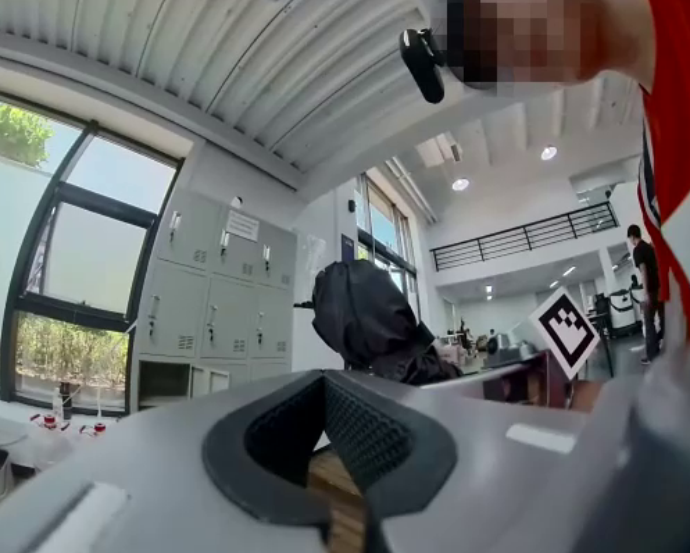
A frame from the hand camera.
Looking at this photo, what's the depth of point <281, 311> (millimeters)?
1309 mm

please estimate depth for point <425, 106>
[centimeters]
142.0 cm

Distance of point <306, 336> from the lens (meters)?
1.902 m

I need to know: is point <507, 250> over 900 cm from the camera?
nope

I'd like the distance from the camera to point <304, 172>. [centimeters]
229.7 cm

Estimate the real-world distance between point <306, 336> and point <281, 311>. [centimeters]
68.5 cm

